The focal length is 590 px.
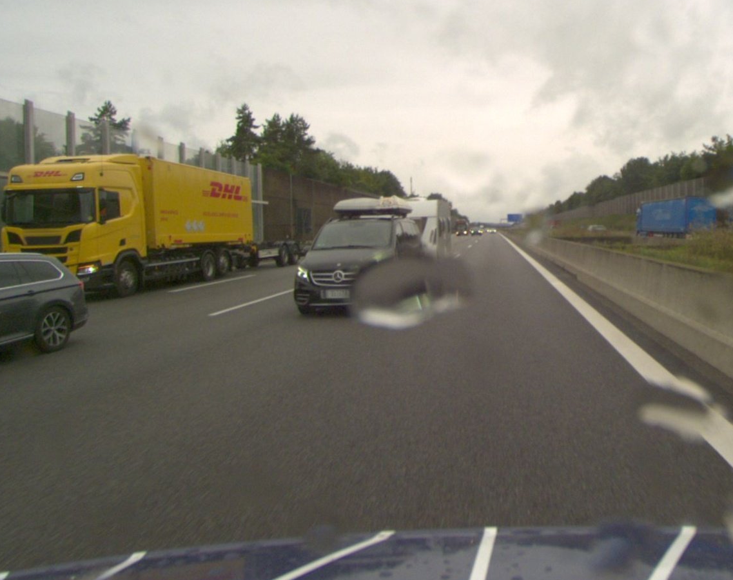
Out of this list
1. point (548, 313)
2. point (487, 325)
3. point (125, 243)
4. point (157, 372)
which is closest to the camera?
point (157, 372)

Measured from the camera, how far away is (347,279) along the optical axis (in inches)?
425

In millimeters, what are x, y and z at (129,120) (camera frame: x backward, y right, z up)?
(-69636, -24697, 18700)

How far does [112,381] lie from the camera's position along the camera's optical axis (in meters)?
7.93

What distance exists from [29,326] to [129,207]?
949 cm

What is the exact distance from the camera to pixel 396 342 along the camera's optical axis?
29.0ft

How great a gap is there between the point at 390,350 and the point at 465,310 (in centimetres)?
365

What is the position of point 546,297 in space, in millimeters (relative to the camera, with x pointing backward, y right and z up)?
(-12600, 4076, -190)

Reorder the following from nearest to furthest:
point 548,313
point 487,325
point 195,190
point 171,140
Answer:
point 487,325 → point 548,313 → point 195,190 → point 171,140

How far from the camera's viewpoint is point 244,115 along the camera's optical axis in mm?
79833

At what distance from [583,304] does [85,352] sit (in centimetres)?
856

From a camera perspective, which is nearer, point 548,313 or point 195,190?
point 548,313

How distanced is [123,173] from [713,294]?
1607cm

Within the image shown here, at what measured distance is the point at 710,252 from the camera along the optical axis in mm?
10313

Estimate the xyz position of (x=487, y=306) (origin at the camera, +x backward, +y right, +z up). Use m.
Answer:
(-11.75, 2.54, -0.34)

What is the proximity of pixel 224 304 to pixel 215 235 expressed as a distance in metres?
7.82

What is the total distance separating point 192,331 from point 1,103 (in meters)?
14.7

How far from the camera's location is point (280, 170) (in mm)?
44371

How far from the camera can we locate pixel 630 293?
9.37 m

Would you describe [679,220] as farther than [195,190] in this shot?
Yes

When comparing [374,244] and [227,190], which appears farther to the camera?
[227,190]

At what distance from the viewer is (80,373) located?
8.56m

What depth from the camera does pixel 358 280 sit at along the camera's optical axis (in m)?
10.6
